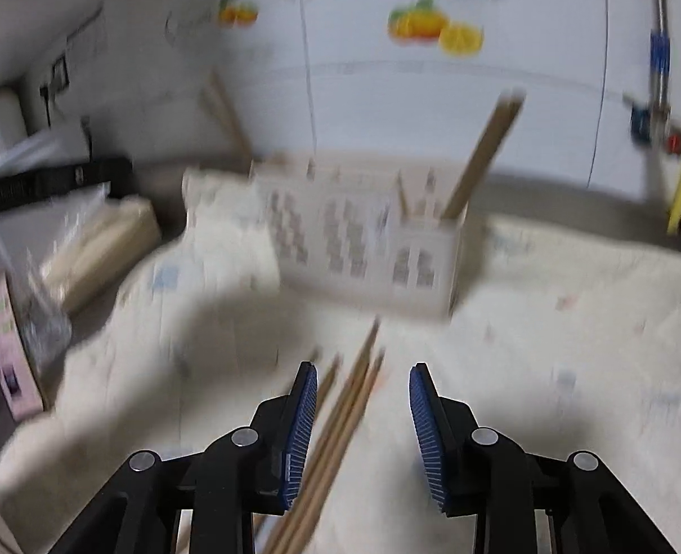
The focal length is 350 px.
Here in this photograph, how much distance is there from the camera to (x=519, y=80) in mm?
276

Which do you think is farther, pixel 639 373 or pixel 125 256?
pixel 125 256

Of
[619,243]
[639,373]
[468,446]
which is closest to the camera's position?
[468,446]

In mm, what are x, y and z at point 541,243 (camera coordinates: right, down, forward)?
(219, -38, 332)

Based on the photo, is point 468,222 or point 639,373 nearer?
point 639,373

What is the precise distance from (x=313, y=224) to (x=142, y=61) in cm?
44.2

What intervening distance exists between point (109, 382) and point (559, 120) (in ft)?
1.771

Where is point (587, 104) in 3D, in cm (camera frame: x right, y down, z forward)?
(24.9, -18.0, 25.5)

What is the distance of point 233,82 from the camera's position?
39.5 centimetres

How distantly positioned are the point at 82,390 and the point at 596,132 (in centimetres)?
60.7

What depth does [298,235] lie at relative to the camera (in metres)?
0.326

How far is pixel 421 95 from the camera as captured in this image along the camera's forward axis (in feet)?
1.078

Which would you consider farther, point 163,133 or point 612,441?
point 163,133

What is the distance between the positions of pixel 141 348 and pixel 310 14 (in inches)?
16.29

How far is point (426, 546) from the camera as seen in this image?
164mm

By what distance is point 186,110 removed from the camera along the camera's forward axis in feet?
1.472

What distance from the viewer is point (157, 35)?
378 mm

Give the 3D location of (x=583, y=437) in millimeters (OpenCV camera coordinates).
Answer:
(188, 125, 200)

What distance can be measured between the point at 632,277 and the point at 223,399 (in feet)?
1.458

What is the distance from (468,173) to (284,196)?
0.165 meters

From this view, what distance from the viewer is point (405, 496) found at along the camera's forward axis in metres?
0.195

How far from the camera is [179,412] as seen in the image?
0.867 feet

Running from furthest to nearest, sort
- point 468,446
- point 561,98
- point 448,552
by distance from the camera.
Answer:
point 561,98 > point 448,552 > point 468,446
